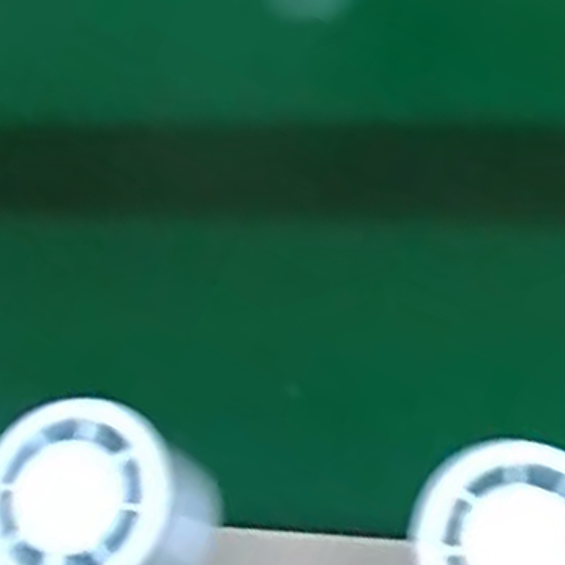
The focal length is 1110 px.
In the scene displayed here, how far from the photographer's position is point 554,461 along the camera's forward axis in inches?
12.52

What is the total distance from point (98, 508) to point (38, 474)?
2.3cm

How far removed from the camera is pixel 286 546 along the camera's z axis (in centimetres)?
41.0

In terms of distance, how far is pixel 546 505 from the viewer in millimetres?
312

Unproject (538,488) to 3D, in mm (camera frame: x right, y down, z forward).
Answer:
(72, 58, 314)

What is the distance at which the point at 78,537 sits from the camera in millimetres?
322

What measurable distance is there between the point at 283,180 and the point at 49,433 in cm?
36.3

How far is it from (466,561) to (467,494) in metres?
0.018

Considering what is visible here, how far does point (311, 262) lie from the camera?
70.9cm

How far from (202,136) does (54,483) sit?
36.1 centimetres

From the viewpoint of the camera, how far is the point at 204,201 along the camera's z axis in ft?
2.229

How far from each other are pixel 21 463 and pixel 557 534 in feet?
0.515

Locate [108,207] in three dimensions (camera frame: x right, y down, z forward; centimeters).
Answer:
(-10.6, -4.6, 68.0)

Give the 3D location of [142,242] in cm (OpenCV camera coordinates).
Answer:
(-8.7, -2.5, 70.0)

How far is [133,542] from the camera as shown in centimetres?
31.8

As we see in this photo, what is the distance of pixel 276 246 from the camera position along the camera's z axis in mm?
700

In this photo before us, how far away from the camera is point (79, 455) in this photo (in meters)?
0.331
